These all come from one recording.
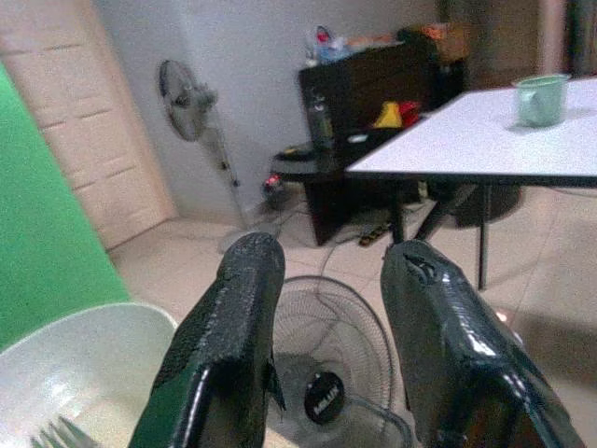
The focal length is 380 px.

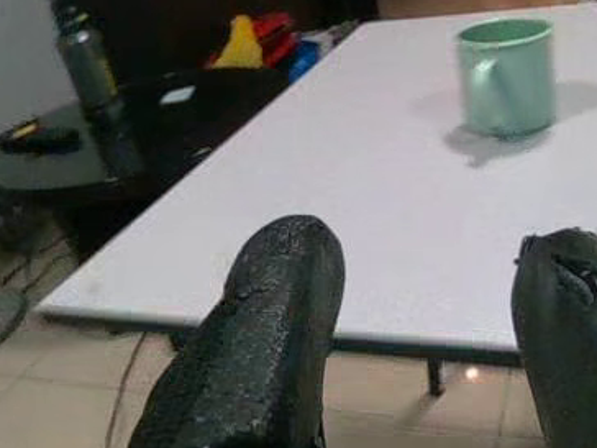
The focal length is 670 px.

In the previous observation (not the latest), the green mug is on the right.
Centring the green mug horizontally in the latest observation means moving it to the left.
